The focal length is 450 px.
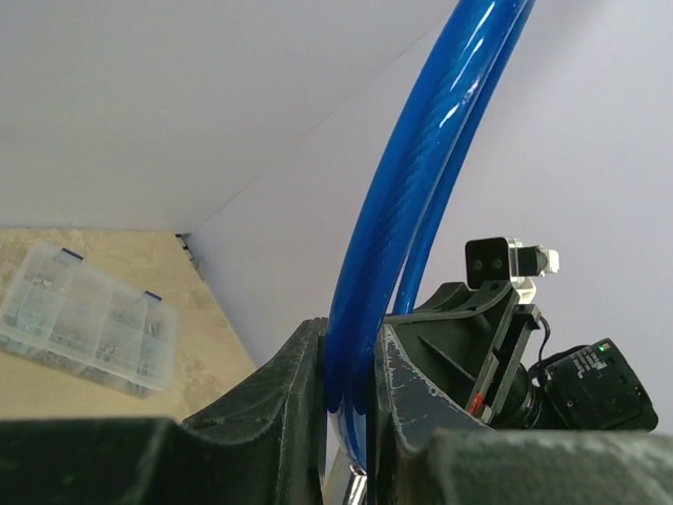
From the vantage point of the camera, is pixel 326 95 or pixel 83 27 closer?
pixel 83 27

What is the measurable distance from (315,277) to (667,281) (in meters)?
0.57

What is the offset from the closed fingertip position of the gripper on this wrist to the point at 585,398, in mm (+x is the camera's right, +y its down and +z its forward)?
(172, 78, 156)

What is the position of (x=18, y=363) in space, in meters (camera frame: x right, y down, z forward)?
(-0.340, 0.119, 0.509)

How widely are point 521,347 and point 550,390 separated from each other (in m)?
0.06

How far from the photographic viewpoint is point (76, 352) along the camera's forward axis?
530 millimetres

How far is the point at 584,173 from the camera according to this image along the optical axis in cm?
66.3

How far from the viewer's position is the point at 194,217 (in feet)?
2.89

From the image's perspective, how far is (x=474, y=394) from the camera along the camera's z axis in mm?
266

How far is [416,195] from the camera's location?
0.09 metres

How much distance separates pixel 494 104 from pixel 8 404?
0.74 meters

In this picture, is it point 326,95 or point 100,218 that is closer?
point 100,218

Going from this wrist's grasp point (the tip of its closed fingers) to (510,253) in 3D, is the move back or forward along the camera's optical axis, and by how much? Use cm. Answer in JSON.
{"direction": "forward", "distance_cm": 19.4}

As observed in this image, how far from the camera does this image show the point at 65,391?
53.1 centimetres

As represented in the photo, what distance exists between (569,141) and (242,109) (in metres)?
0.50

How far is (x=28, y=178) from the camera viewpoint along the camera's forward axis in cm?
55.5

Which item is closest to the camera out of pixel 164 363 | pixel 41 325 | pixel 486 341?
pixel 486 341

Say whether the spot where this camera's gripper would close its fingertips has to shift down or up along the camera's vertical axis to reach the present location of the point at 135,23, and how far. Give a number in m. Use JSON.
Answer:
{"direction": "up", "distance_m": 0.247}

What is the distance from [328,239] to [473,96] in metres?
0.74

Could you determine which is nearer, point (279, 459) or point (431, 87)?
point (279, 459)

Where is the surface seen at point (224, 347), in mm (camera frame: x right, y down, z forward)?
(-191, 164, 797)

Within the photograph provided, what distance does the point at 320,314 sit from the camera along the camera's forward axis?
836mm

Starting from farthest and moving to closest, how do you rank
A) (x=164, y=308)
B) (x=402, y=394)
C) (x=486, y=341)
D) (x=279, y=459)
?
1. (x=164, y=308)
2. (x=486, y=341)
3. (x=402, y=394)
4. (x=279, y=459)

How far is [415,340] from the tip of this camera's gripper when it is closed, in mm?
123

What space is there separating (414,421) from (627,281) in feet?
2.34

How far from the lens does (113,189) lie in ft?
2.18

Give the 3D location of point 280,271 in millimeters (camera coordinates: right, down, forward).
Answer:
(-104, 37, 866)
